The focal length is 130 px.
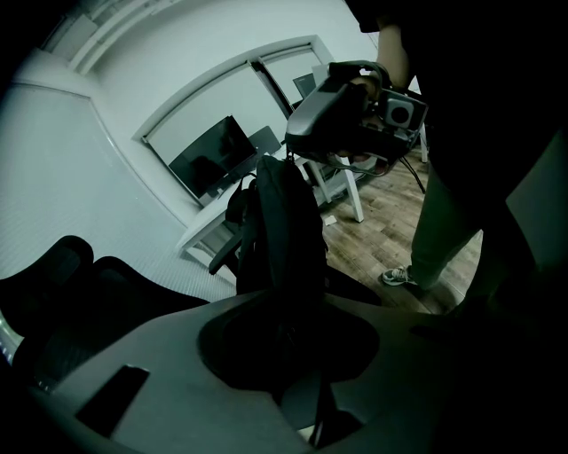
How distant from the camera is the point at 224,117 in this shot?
110.6 cm

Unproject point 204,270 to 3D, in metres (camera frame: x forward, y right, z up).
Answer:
(0.941, -0.626, -0.352)

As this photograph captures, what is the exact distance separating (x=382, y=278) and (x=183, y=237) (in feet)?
4.647

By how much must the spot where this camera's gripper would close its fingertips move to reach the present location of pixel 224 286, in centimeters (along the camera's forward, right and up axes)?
(90.5, -51.1, -46.3)

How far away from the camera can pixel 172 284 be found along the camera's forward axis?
24.12 inches

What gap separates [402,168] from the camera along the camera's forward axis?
4.192ft

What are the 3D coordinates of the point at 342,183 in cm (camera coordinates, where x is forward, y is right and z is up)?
(165.6, 76.3, 54.7)

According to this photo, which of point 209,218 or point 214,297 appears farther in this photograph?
point 214,297

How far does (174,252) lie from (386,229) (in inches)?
63.46

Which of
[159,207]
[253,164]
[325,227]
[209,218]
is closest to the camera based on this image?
[209,218]

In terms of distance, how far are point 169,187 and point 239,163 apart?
29.81 inches

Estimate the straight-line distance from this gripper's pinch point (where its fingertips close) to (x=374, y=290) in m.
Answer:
0.931

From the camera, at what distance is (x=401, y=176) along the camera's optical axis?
120.8 cm

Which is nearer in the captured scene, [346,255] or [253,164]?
[346,255]

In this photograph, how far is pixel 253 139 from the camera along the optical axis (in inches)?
43.25

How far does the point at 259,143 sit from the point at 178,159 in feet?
2.353

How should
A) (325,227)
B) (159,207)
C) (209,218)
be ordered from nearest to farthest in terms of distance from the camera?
(209,218), (159,207), (325,227)

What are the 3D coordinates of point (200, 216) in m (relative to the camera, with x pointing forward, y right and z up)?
(0.994, -0.685, 0.070)

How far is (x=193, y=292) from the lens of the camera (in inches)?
28.32

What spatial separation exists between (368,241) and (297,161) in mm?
833

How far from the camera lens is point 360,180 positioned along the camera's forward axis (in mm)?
1578

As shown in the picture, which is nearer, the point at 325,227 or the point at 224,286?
the point at 224,286

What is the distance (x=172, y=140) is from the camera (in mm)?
1033

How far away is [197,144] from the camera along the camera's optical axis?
864 mm

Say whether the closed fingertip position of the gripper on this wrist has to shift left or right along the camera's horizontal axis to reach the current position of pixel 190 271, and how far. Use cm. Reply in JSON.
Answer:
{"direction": "left", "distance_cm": 66.1}

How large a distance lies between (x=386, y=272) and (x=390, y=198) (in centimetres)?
79.6

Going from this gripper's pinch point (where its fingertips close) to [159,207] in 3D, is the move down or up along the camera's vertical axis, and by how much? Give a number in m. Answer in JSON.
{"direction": "up", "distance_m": 0.192}
